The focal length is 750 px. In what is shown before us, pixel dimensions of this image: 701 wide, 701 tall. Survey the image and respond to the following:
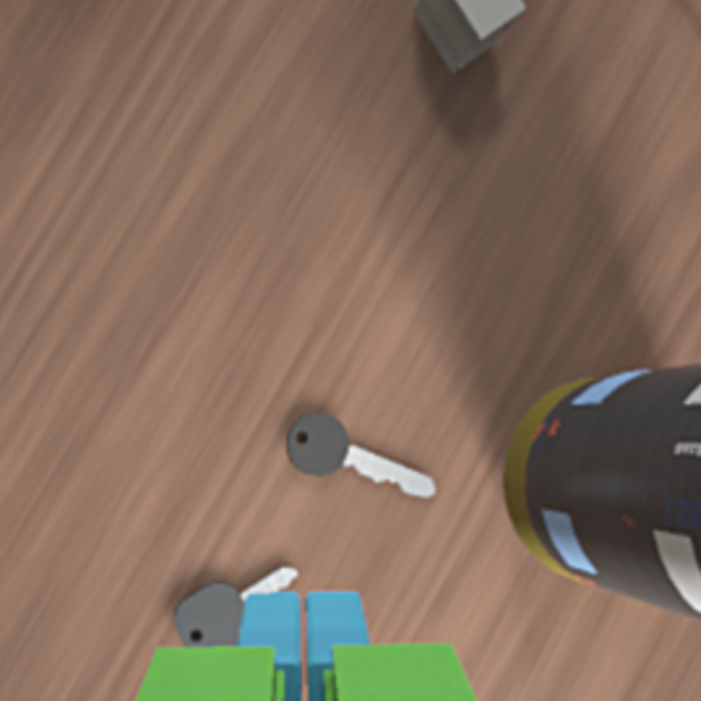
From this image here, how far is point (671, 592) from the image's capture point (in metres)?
0.184

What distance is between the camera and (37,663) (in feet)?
0.680

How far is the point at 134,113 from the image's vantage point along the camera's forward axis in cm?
23.5

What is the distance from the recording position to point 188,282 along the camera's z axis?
233 mm

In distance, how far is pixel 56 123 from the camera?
228 millimetres

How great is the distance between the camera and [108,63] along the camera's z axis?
0.234 metres

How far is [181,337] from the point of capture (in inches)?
9.07

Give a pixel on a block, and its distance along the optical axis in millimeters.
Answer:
(467, 6), 243 millimeters

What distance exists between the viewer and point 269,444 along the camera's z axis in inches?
9.20

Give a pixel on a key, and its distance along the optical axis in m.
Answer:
[337,452], 0.236 m
